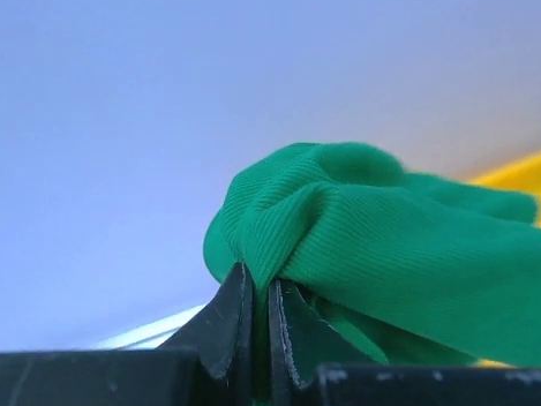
The spot at column 190, row 51 vs the spot at column 313, row 111, which is nearer the lens?
A) the spot at column 313, row 111
B) the spot at column 190, row 51
=> B
How far is the spot at column 112, row 344 from where the picture was taken?
A) 65 cm
B) 128 cm
C) 91 cm
=> A
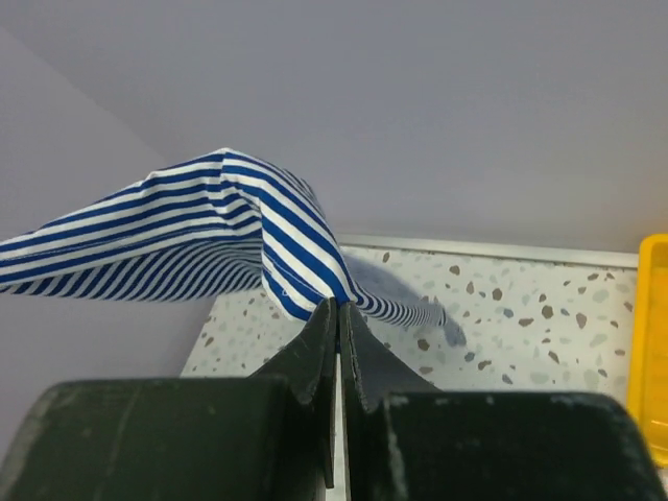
The spot at column 482, row 246 vs the spot at column 366, row 350, which is nearer the lens?
A) the spot at column 366, row 350
B) the spot at column 482, row 246
=> A
How far is the spot at column 247, row 220 from where the picture was taken?
A) 39 cm
B) 18 cm
=> B
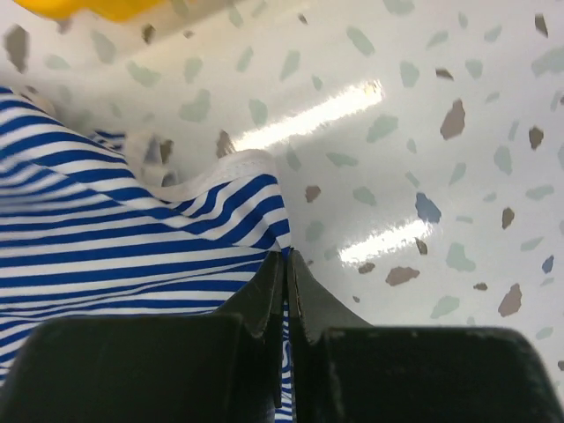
The spot at column 503, row 124 vs the spot at column 246, row 301, which is nearer the lens?
A) the spot at column 246, row 301
B) the spot at column 503, row 124
=> A
How far is the spot at column 443, row 24 from where the picture was taken?
A) 11 cm
B) 19 cm
=> B
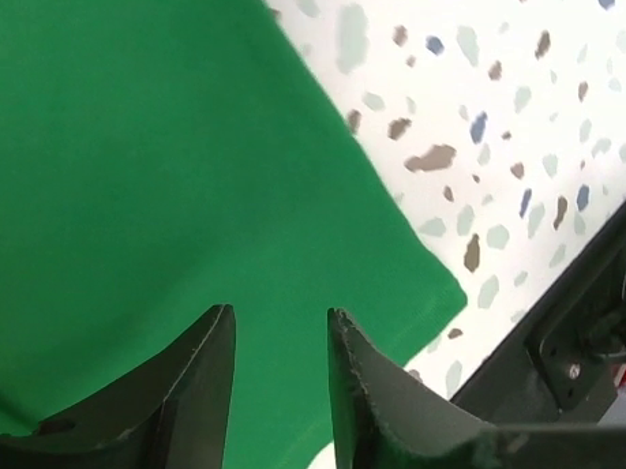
The spot at column 203, row 366 vs the spot at column 438, row 63, which is nearer the lens?
A) the spot at column 438, row 63
B) the spot at column 203, row 366
=> B
How far is the spot at column 373, row 430 from where the picture was taken?
A) 1 cm
B) 2 cm
C) 4 cm
D) 7 cm
=> D
